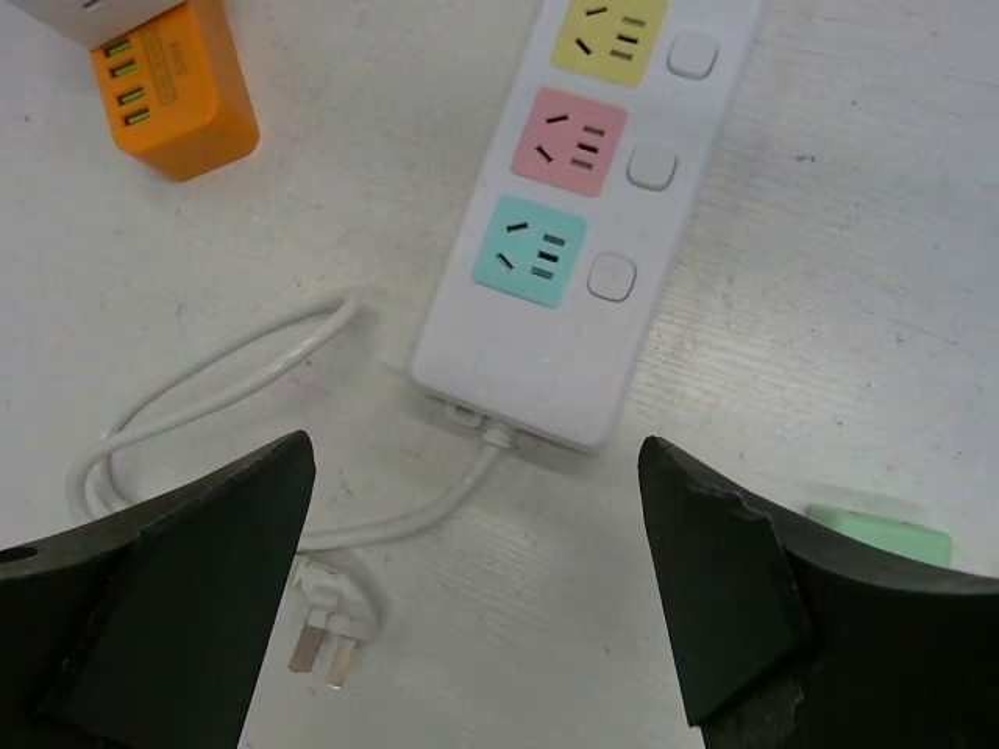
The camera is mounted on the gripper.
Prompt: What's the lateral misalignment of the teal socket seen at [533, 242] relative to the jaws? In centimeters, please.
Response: right 1.8 centimetres

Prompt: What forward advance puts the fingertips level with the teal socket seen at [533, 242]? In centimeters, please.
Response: about 9.7 centimetres

